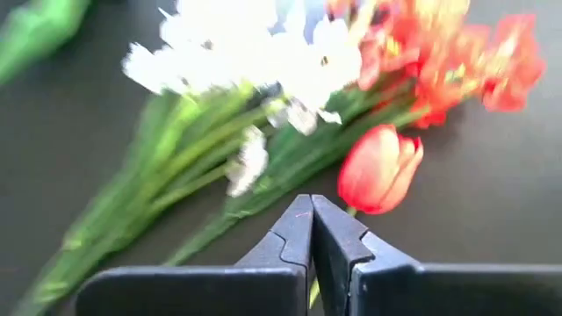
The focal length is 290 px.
### To guard the white bloom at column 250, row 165 against a sideways collision with the red flower at column 383, row 161, on which side of the white bloom should a bumper go, left or right?
right

### Would the white bloom have to move leftward in the image to sit directly above or below the red flower at column 383, row 161?
no

